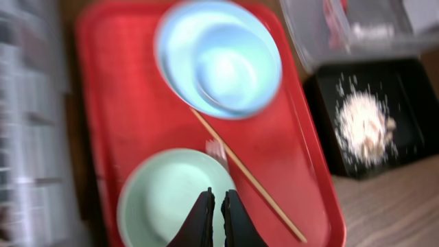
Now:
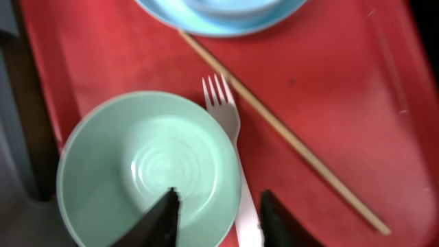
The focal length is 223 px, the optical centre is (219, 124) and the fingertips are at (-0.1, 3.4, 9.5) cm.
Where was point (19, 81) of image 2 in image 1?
[70, 129]
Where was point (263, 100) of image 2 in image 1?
[241, 158]
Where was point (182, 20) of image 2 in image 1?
[195, 103]
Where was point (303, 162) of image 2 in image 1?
[262, 198]
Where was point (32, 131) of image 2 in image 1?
[77, 167]
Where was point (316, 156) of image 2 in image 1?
[268, 194]
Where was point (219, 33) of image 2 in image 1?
[220, 115]
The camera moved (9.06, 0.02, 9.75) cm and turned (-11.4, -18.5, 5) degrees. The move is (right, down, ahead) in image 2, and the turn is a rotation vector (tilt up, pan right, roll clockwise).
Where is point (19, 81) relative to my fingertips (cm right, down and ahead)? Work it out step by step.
Same point in image 1: (70, 129)
Lens distortion: small
With the camera's turn undone = (70, 129) rotated by (11.4, 18.5, -5) degrees = (156, 95)
Disparity in x = 156 - 19 = 137 px
Pixels from centre = 156 - 219 = -63 px
Depth = (focal length × move right - pixels from centre × move ahead) / disparity = (223 × 9.06 - (-63) × 9.75) / 137 = (2020.38 - (-614.25)) / 137 = 2634.63 / 137 = 19.2 cm
Right of the camera ≈ -17.5 cm
Down from the camera ≈ -3.7 cm
Offset = (right, down, depth) - fingertips = (-17.5, -3.7, 19.2) - (-0.1, 3.4, 9.5) = (-17.4, -7.1, 9.7) cm
Is that point where the fingertips would close? no
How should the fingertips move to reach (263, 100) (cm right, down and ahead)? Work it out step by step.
Same point in image 1: (241, 158)
Lens distortion: small
With the camera's turn undone = (241, 158) rotated by (11.4, 18.5, -5) degrees = (320, 109)
Disparity in x = 320 - 263 = 57 px
Pixels from centre = 320 - 219 = 101 px
Depth = (focal length × move right - pixels from centre × move ahead) / disparity = (223 × 9.06 - 101 × 9.75) / 57 = (2020.38 - 984.75) / 57 = 1035.63 / 57 = 18.2 cm
Right of the camera = (x - centre x) × depth / focal length = (263 - 219) × 18.2 / 223 = 3.6 cm
Down from the camera = (y - centre y) × depth / focal length = (100 - 124) × 18.2 / 223 = -2.0 cm
Offset = (right, down, depth) - fingertips = (3.6, -2.0, 18.2) - (-0.1, 3.4, 9.5) = (3.7, -5.4, 8.7) cm
Is that point where the fingertips would close? no
